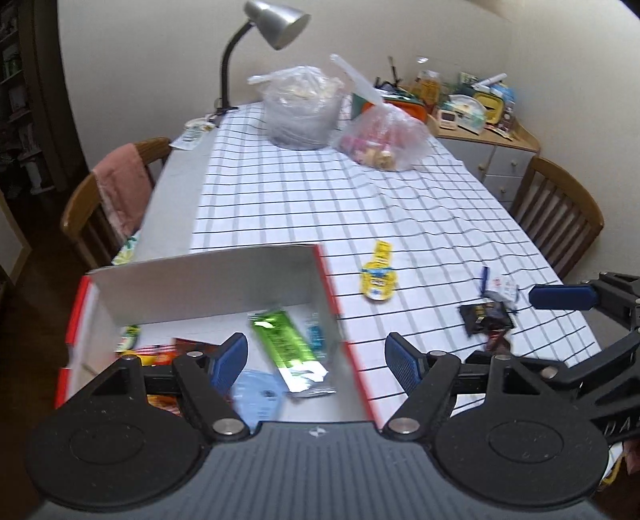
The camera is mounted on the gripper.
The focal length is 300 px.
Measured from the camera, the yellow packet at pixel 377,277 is forty-two centimetres away.
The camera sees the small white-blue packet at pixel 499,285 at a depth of forty-two centimetres.
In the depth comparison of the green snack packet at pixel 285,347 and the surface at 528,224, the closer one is the green snack packet at pixel 285,347.
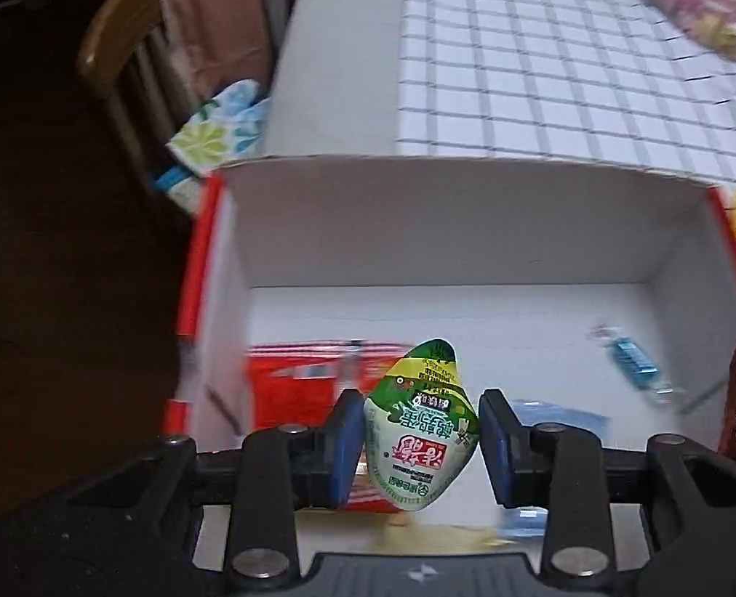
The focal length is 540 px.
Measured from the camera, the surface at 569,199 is twenty-seven centimetres away.
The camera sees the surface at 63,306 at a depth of one hundred fourteen centimetres.
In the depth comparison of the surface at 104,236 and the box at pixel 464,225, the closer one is the box at pixel 464,225.
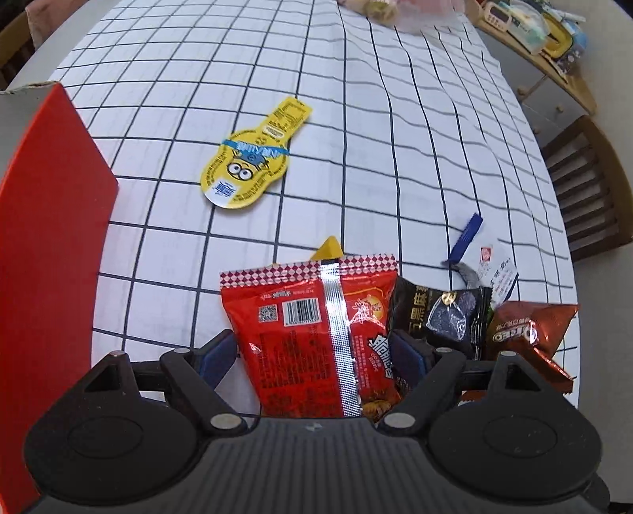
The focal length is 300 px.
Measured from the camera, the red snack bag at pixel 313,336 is fourteen centimetres away.
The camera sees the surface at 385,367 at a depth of fourteen centimetres.
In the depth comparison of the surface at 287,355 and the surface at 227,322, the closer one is the surface at 287,355.
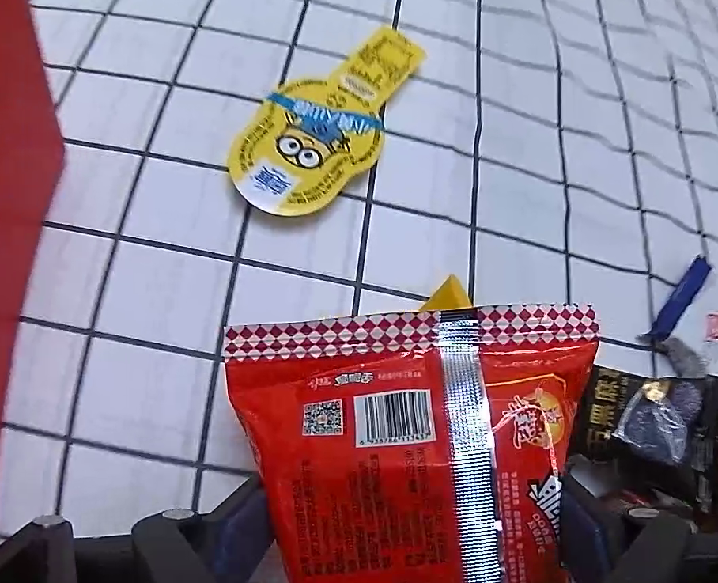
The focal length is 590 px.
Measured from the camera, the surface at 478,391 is thirteen centimetres away.
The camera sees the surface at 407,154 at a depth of twenty-five centimetres.
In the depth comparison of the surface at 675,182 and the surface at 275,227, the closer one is the surface at 275,227.
